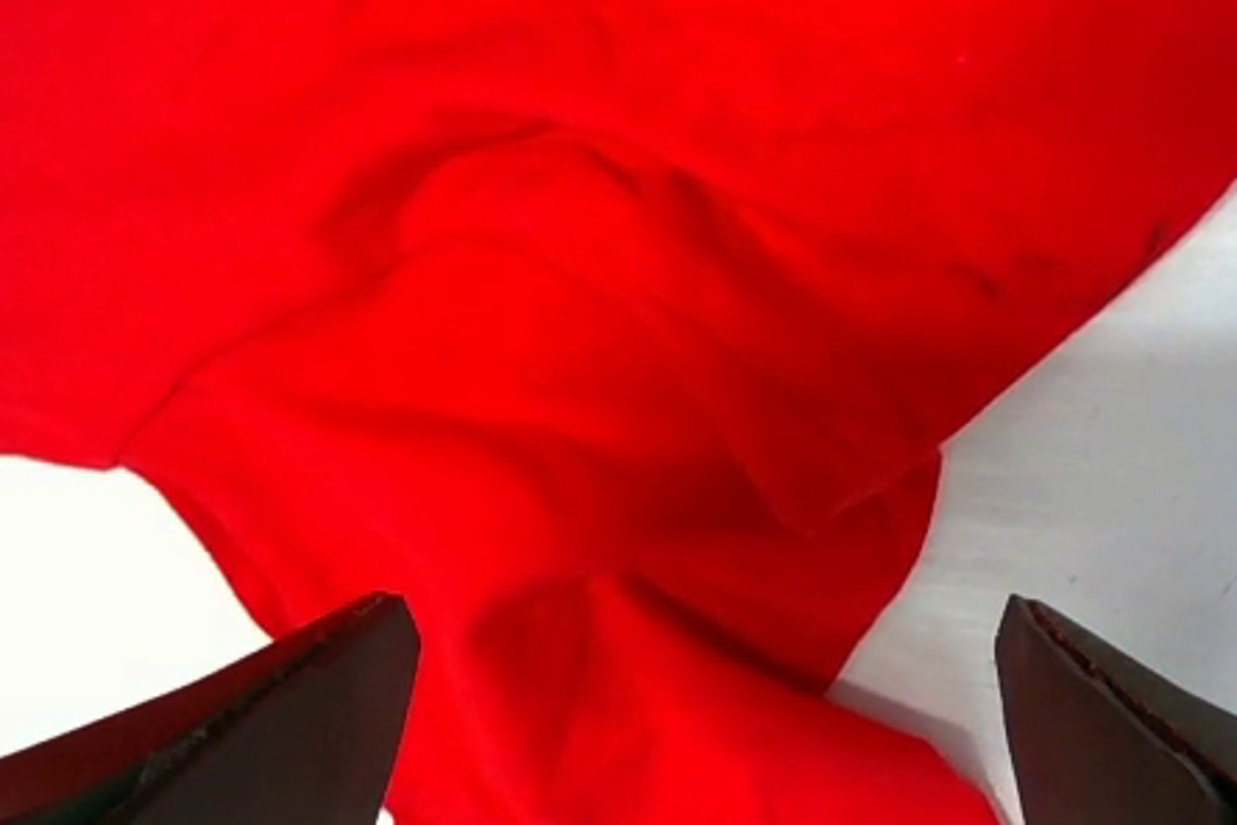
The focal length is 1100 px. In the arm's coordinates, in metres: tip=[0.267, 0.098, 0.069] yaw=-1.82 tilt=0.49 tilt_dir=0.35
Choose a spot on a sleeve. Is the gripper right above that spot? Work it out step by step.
Sleeve: at (586, 458)
Going straight down, the gripper lands at: (804, 460)
Offset right in the image ≈ -0.045 m
Offset up in the image ≈ -0.008 m
Image right, in the arm's axes = (cos(yaw), sin(yaw)) = (cos(-1.82), sin(-1.82)) = (-0.247, -0.969)
Image up, in the arm's axes = (-sin(yaw), cos(yaw)) = (0.969, -0.247)
Move = offset right × image right + offset up × image up = -0.045 × (-0.247, -0.969) + (-0.008) × (0.969, -0.247) = (0.003, 0.046) m
Target = tip + move = (0.267, 0.098) + (0.003, 0.046) = (0.270, 0.144) m
Distance to move = √(0.003² + 0.046²) = 0.046 m
Lined up (within 0.02 m)? 0.046 ≥ 0.02, so no
